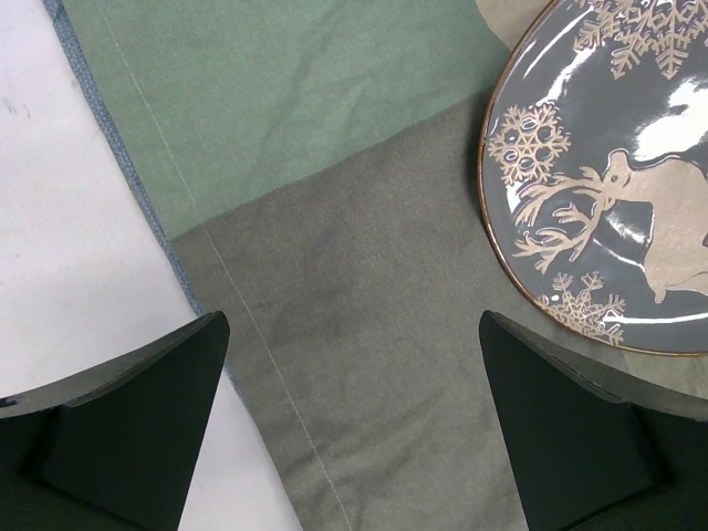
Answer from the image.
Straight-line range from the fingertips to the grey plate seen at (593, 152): 18.6 centimetres.
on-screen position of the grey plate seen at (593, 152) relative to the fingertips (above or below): Above.
